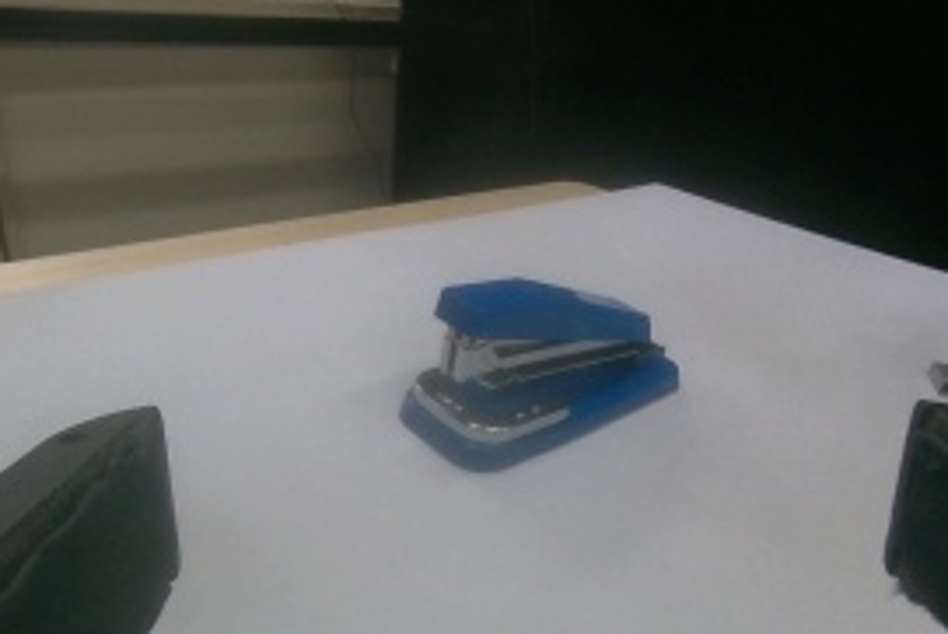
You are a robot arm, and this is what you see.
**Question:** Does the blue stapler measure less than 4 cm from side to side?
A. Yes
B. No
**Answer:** B

